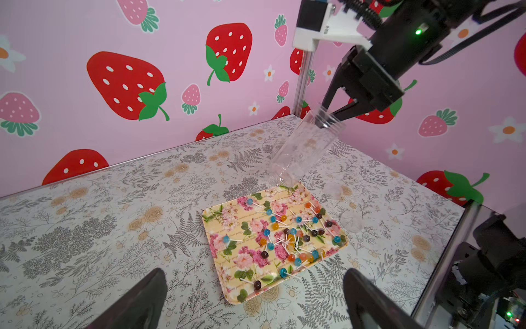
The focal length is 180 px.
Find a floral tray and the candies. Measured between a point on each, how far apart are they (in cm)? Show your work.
Floral tray: at (228, 219), depth: about 43.7 cm
Candies: at (295, 236), depth: about 41.0 cm
Offset in the image plane: about 15.8 cm
Depth offset = 43.7 - 41.0 = 2.7 cm
Straight-line distance = sqrt(offset in the image plane^2 + depth offset^2) = sqrt(15.8^2 + 2.7^2) = 16.0 cm
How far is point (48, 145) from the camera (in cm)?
46.2
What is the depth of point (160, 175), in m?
0.533
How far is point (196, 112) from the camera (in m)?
0.656
